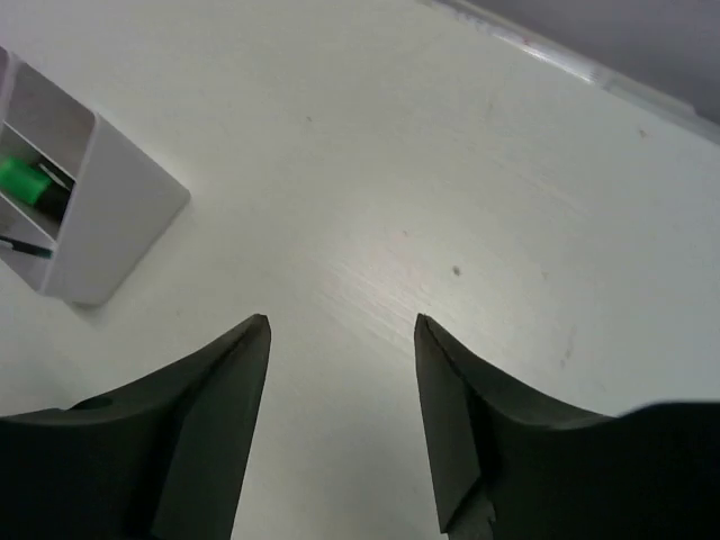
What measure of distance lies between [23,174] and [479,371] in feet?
1.352

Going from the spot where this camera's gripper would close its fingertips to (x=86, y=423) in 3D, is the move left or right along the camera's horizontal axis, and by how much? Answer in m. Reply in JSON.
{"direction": "left", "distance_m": 0.029}

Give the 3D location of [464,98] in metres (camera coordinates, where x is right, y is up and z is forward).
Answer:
(0.100, 0.171, 0.422)

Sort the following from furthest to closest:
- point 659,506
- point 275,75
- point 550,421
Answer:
point 275,75
point 550,421
point 659,506

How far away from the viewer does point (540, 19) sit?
1.356 feet

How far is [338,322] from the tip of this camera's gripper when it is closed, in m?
0.240

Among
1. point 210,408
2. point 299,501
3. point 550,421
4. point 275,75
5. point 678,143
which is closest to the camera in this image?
point 550,421

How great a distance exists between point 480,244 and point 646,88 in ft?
0.709

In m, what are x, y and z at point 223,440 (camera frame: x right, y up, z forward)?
(-0.032, -0.038, 0.102)

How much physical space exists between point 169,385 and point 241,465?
43 millimetres

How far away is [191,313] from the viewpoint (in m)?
0.408

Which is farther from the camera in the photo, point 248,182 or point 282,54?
point 282,54

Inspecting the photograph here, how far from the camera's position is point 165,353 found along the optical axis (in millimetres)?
402

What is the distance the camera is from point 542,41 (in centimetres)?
42.9

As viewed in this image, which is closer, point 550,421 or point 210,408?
point 550,421

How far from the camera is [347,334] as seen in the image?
38.4 cm

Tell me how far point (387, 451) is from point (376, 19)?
0.422 meters

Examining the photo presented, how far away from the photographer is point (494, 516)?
0.071 m

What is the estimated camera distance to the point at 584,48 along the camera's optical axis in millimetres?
409

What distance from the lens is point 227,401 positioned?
0.105 metres

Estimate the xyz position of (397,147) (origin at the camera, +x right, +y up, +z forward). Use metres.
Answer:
(0.036, 0.123, 0.419)

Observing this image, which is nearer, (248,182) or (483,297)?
(483,297)

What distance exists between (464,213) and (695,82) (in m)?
0.222

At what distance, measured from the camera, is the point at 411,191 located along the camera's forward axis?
40.7 cm

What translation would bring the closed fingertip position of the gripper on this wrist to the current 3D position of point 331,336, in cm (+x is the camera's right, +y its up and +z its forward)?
(-1.9, -3.6, 23.6)

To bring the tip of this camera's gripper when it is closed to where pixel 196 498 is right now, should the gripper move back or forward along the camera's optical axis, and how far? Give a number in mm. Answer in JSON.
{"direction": "back", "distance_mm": 64}

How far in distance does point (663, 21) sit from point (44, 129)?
508 mm
